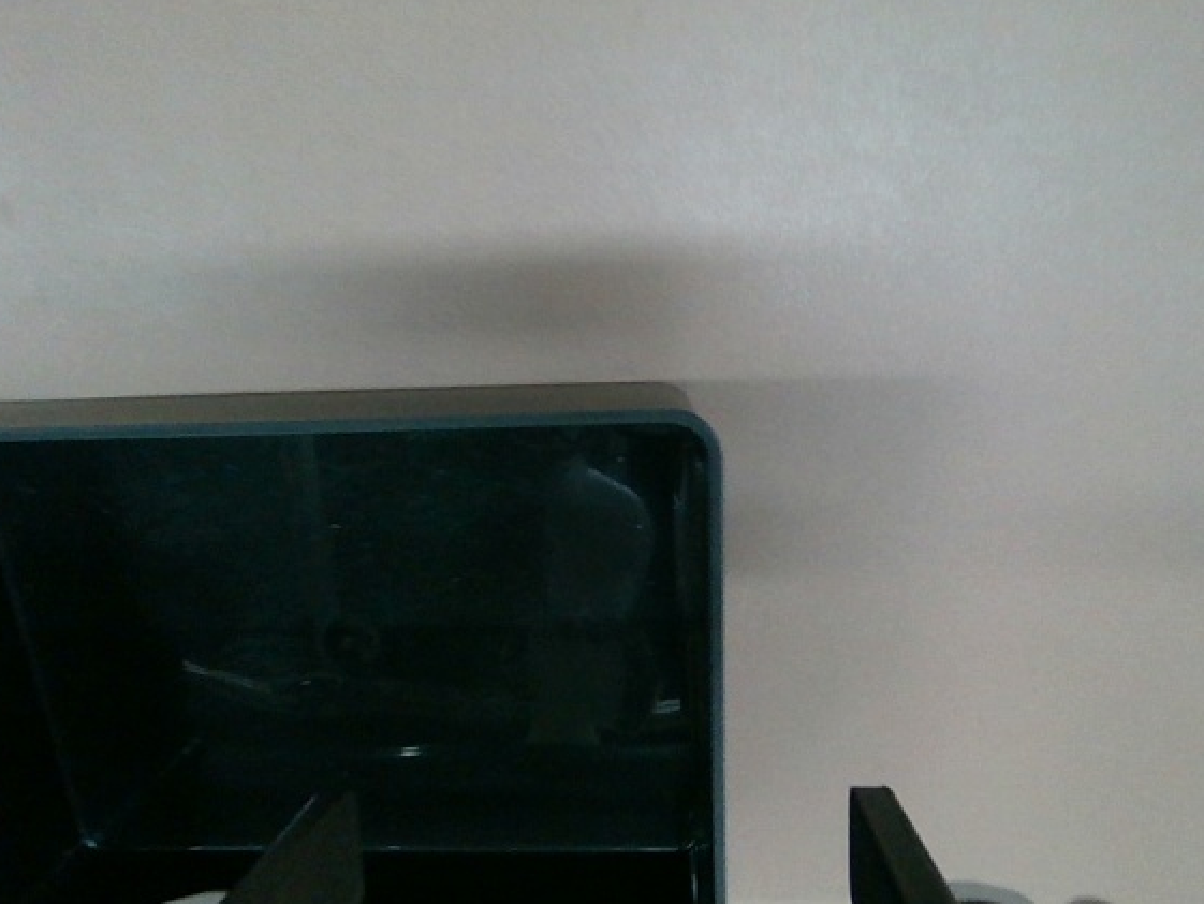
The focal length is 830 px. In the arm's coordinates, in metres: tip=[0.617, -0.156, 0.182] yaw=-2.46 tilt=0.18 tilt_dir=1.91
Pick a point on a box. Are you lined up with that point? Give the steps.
Box: pixel (436, 604)
Spot straight below the gripper: (657, 516)
Error right in the picture ≈ -0.095 m
Error up in the picture ≈ -0.040 m
Picture right, in the arm's axes = (cos(yaw), sin(yaw)) = (cos(-2.46), sin(-2.46)) = (-0.777, -0.630)
Picture up, in the arm's axes = (-sin(yaw), cos(yaw)) = (0.630, -0.777)
Move = error right * picture right + error up * picture up = -0.095 * (-0.777, -0.630) + (-0.040) * (0.630, -0.777) = (0.049, 0.091) m
Goal = tip + move = (0.617, -0.156) + (0.049, 0.091) = (0.666, -0.065) m
Distance to move = sqrt(0.049^2 + 0.091^2) = 0.103 m
Lined up (within 0.02 m)? 0.103 >= 0.02, so no
